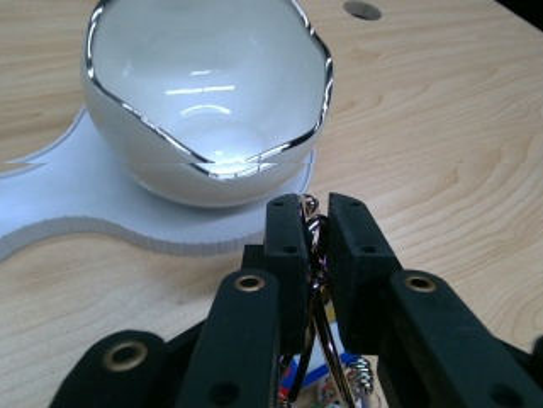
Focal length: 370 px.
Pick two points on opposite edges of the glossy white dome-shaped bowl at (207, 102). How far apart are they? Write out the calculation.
Actual span ≈ 12.2 cm
Opposite edges: (87, 103), (330, 103)
Apparent span = 330 - 87 = 243 px
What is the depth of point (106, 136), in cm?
18.1
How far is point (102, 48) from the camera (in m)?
0.181
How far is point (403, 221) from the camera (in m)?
0.268
